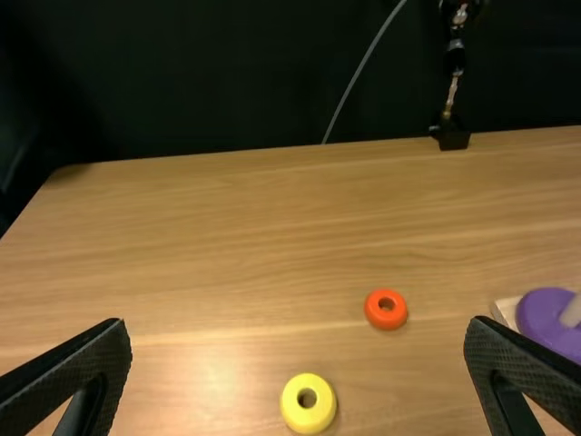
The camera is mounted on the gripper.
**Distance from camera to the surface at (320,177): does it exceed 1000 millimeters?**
Nope

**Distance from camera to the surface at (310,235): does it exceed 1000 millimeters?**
Nope

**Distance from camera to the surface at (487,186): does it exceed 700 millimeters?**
Nope

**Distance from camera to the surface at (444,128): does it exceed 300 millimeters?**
Yep

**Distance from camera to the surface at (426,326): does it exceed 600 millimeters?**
Nope

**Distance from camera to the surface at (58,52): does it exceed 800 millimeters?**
Nope

